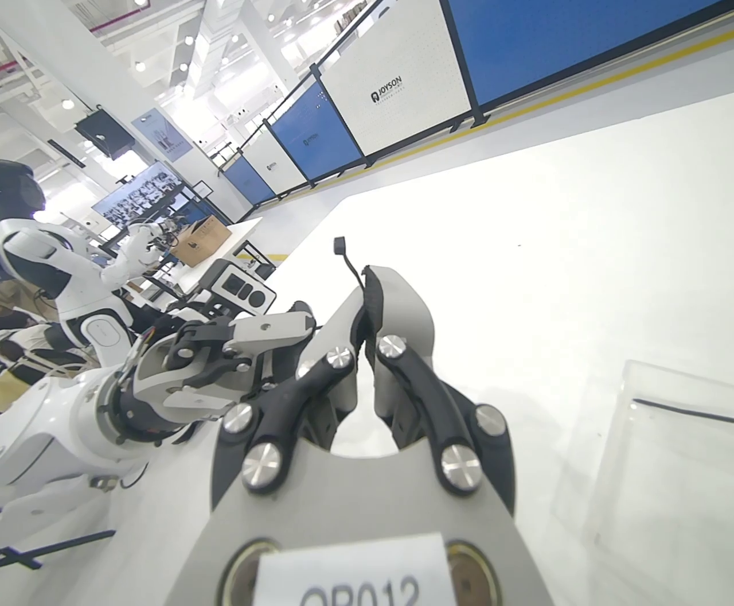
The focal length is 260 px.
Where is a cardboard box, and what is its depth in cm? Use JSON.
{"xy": [199, 240], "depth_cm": 152.1}
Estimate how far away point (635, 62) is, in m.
1.421
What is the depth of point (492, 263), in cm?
29.2
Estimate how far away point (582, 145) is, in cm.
34.0
